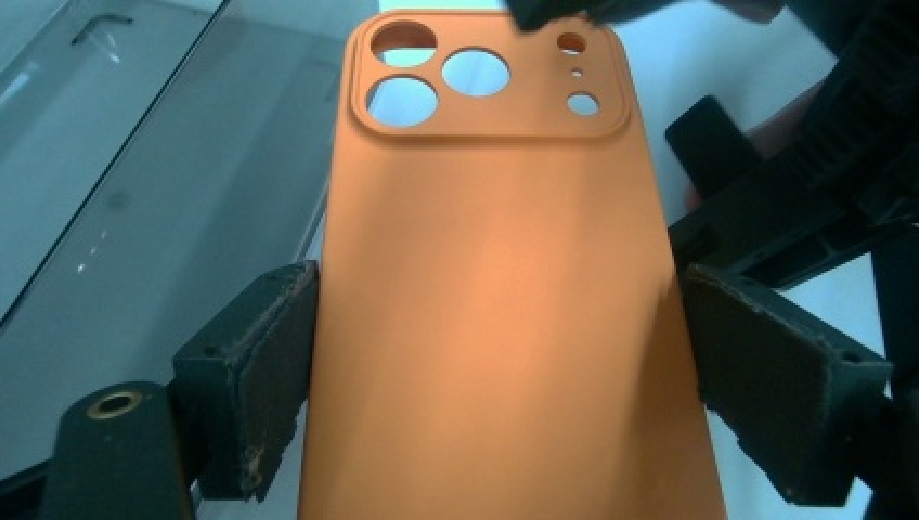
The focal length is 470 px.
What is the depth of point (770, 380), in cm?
6.9
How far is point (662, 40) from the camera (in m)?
0.24
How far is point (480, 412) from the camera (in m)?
0.08
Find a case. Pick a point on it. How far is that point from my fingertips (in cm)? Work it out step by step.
Where the fingertips would meet: pixel (499, 291), depth: about 11.4 cm
Case: pixel (488, 302), depth: about 8.7 cm
Ahead = object depth - fingertip depth = 8.7 - 11.4 = -2.7 cm
Right of the fingertips: about -0.4 cm
Down from the fingertips: about 0.0 cm
Straight-line distance = sqrt(ahead^2 + right^2 + down^2) = sqrt((-2.7)^2 + (-0.4)^2 + 0.0^2) = 2.7 cm
